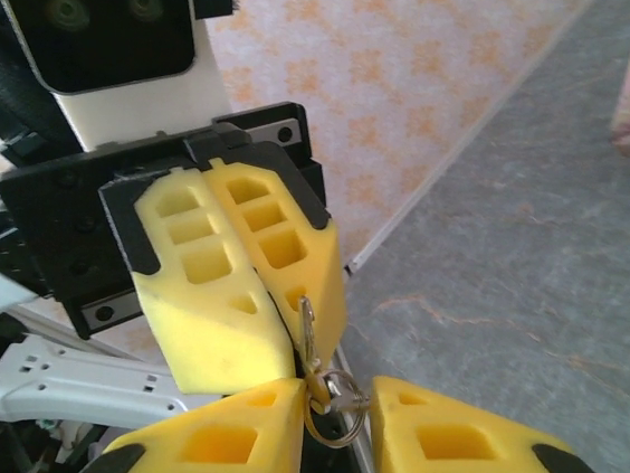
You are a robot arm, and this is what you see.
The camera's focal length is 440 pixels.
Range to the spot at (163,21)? 11.7 cm.
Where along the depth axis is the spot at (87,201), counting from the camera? 13.3 cm.
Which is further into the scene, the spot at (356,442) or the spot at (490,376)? The spot at (356,442).
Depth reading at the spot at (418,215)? 60.4 cm.
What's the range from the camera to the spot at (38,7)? 10.3 cm.
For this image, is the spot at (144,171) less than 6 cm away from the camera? No.
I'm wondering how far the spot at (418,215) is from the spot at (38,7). 54.4 cm.
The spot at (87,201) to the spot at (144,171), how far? 2.2 cm.
